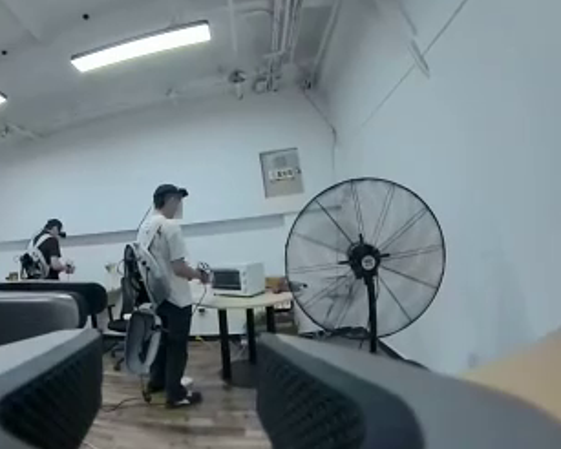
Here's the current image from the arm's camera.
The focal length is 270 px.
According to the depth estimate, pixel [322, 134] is twelve feet from the camera.
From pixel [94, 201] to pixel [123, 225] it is two feet.
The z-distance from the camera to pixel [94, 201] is ten feet.
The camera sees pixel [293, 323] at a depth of ten feet.
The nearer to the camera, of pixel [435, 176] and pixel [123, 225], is pixel [435, 176].
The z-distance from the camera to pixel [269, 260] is eleven feet.
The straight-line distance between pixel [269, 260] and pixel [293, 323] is three feet.
